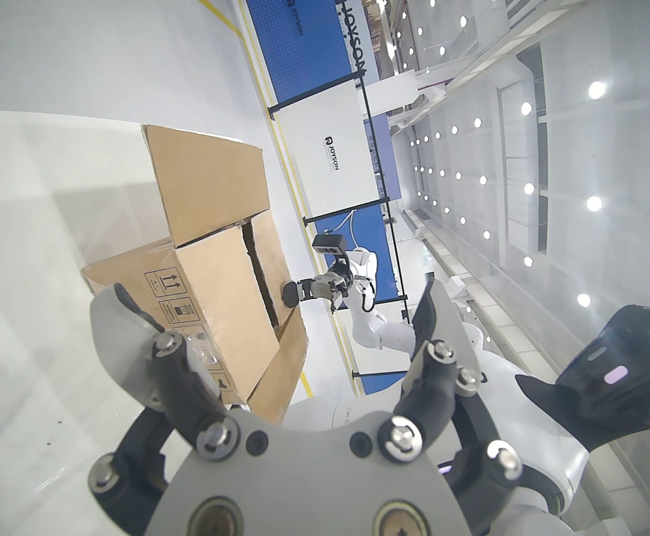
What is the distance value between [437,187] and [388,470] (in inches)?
315.10

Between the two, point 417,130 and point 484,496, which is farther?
point 417,130

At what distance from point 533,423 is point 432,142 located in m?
7.716

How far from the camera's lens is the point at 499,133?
442.3 cm

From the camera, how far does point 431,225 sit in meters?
6.904

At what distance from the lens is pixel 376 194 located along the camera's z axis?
3.028m

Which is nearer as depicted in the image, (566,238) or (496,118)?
(566,238)

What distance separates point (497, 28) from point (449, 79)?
117.4cm

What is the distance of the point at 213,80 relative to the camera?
6.245 ft

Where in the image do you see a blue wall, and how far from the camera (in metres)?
(315, 45), 2.568 metres

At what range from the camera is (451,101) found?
5.485 meters

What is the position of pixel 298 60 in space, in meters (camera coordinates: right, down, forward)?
(-0.140, -2.413, 2.659)

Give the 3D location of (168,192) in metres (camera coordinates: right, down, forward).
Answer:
(-0.146, -0.082, 0.244)

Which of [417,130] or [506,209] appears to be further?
[417,130]

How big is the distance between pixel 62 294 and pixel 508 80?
20.551 ft

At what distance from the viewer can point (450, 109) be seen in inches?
223.69

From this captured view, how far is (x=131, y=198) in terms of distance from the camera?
38.8 centimetres

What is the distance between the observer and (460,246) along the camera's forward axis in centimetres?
632.8
